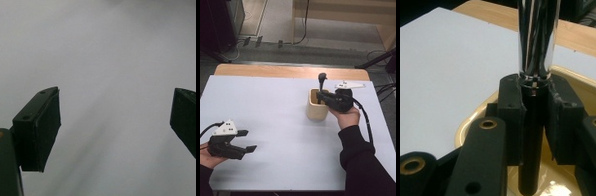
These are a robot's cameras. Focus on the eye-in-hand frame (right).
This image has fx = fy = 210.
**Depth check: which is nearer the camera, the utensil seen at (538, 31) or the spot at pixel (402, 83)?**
The utensil seen at (538, 31) is nearer the lens.

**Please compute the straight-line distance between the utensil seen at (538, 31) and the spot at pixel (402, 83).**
It's about 33.2 centimeters.

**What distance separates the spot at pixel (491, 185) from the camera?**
Roughly 5.1 centimeters from the viewpoint.

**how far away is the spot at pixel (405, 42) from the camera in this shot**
Somewhere near 46.5 centimeters.

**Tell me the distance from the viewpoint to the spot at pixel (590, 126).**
7.0 centimeters, roughly.

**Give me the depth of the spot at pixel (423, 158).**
6.4 centimeters or so.

